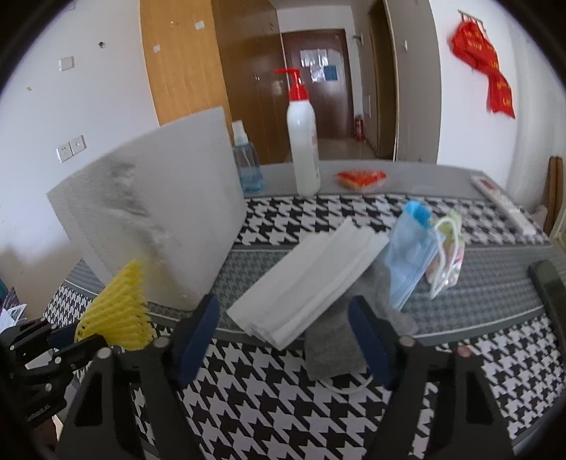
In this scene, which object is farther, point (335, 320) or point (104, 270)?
point (104, 270)

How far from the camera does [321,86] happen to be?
9.364 feet

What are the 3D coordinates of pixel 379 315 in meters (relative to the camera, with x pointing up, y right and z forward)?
(-0.049, 0.063, 0.127)

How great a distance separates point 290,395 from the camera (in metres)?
0.124

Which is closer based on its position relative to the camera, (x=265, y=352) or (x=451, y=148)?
(x=265, y=352)

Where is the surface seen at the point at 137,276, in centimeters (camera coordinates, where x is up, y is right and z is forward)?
(-2.5, -10.4, 12.7)

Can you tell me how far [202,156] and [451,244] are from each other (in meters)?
0.253

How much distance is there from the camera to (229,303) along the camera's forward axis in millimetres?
197

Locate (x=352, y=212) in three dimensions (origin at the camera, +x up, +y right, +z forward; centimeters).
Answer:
(4.0, 9.5, 28.5)

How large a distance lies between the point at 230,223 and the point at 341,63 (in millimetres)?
3748

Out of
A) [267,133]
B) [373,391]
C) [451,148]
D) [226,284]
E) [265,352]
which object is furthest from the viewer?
[267,133]

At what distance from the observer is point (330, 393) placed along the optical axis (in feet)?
0.399

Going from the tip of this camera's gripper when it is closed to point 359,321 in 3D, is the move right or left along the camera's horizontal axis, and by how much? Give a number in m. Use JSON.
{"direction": "right", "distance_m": 0.034}

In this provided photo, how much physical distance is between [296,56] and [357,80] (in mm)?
1069

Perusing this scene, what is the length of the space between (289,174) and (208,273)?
10.99 inches

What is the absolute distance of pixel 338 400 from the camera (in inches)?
4.57

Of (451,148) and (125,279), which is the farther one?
(451,148)

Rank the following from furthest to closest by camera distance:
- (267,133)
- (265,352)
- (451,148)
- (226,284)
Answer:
(267,133)
(451,148)
(226,284)
(265,352)

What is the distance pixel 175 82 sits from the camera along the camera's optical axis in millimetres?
1024

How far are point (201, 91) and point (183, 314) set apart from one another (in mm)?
1422

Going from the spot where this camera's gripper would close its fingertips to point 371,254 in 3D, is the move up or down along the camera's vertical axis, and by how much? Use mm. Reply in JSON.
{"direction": "up", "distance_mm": 27}

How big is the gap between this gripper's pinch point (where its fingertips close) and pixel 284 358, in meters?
0.057

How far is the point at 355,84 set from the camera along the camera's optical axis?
106.79 inches

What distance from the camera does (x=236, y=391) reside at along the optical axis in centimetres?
12.9

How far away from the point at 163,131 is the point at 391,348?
0.191 meters

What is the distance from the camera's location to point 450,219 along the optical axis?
10.9 centimetres

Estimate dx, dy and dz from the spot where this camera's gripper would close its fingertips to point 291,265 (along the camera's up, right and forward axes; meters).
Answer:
(0.015, 0.006, 0.058)
